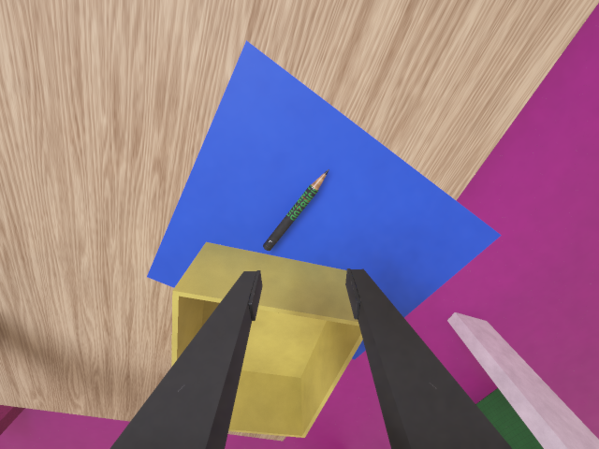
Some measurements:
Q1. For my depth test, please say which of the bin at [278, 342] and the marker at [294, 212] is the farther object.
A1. The bin.

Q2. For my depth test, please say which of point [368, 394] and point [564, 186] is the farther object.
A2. Point [368, 394].

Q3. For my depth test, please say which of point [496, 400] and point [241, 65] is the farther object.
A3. Point [496, 400].

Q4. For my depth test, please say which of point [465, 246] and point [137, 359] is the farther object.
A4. Point [137, 359].

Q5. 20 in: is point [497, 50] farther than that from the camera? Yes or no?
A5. No.

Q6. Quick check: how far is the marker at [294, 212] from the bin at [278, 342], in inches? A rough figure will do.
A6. 9 in.

